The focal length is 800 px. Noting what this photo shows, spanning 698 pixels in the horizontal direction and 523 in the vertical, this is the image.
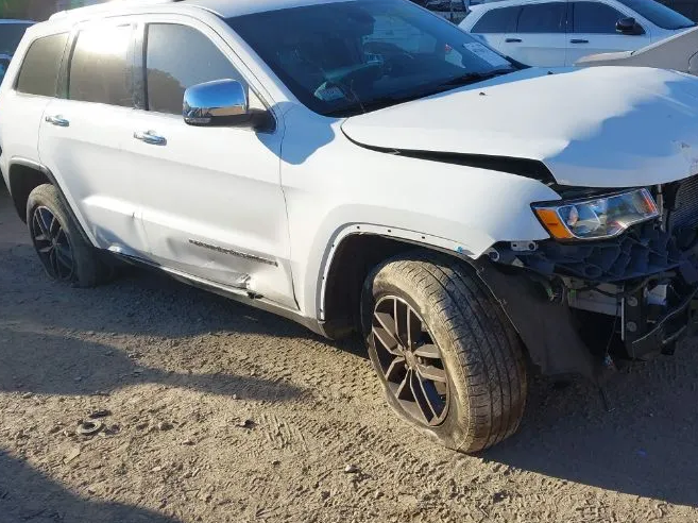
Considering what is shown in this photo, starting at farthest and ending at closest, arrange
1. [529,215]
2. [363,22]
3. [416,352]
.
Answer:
[363,22] > [416,352] > [529,215]

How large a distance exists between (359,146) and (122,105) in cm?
188

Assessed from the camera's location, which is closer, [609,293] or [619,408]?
[609,293]

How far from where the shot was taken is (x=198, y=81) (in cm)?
402

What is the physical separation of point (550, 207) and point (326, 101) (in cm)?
128

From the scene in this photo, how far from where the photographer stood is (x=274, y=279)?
12.5 feet

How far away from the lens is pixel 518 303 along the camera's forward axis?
9.30ft

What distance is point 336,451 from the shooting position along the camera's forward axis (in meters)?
3.40

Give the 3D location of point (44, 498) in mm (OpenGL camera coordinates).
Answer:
(-1220, -945, -3269)

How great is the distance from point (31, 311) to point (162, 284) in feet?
2.79

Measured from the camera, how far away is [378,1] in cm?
447

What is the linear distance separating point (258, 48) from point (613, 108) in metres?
1.66

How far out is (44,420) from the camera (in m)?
3.87

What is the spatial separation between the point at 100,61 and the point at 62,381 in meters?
1.88

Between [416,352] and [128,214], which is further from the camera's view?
[128,214]

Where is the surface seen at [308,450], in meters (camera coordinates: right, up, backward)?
(-0.17, -0.80, -3.42)

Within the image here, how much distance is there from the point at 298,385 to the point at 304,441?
52 centimetres

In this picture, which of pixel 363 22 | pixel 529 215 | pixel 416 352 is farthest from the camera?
pixel 363 22

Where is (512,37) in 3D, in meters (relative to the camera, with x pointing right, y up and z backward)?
(2.34, 3.20, -11.30)

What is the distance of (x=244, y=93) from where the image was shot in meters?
3.52

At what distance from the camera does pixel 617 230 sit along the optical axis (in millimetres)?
2813

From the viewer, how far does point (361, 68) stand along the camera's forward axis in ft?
12.7
